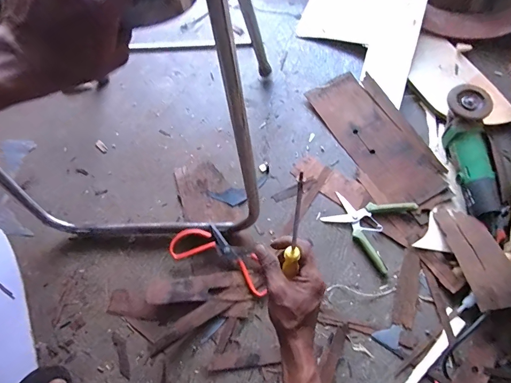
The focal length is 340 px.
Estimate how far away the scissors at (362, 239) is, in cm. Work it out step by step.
Edges: (335, 192), (386, 276)
Real size parallel to the image plane ≈ 19.2 cm
Size in the image = sqrt((386 - 335)^2 + (276 - 192)^2) = 98 px
Depth = focal length * real size / size in the image = 340 * 19.2 / 98 = 66.6 cm
